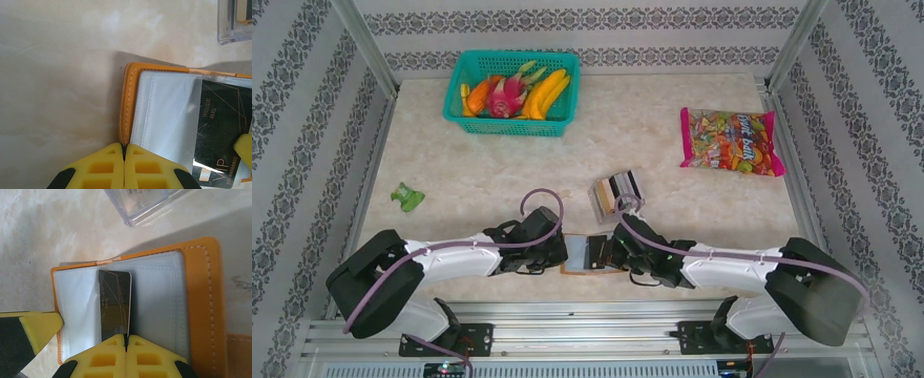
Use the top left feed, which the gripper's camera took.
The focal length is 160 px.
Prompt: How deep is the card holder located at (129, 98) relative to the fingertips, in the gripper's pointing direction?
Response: About 0.7 centimeters

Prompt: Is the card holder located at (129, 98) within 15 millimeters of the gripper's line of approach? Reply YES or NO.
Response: NO

